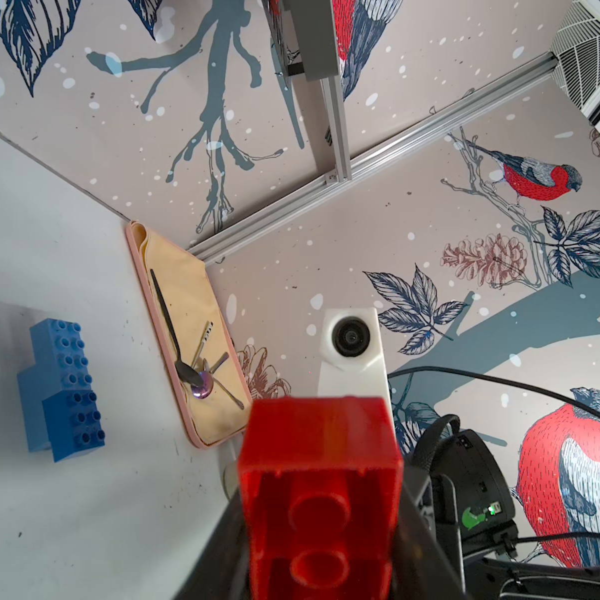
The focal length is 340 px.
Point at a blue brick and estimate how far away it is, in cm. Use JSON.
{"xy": [70, 411], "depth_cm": 27.5}
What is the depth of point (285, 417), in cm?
7.5
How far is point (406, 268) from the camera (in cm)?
74.4
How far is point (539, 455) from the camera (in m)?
0.62
